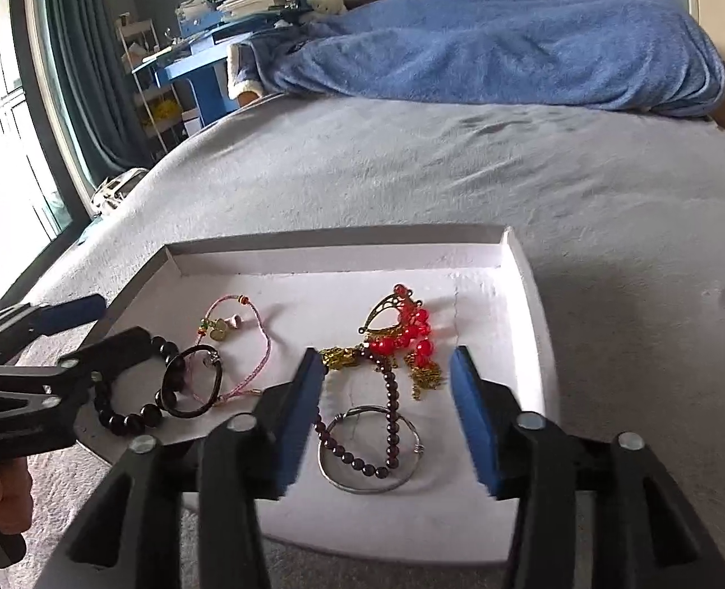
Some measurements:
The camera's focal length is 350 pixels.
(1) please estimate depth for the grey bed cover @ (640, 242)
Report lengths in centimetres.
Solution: around 22 centimetres
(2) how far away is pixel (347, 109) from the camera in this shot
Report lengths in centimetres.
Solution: around 69 centimetres
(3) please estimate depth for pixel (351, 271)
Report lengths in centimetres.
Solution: around 25 centimetres
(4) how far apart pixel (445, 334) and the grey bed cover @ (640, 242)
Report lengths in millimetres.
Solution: around 203 millimetres
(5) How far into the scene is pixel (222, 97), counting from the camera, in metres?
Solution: around 1.64 metres
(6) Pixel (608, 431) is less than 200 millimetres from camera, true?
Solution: yes
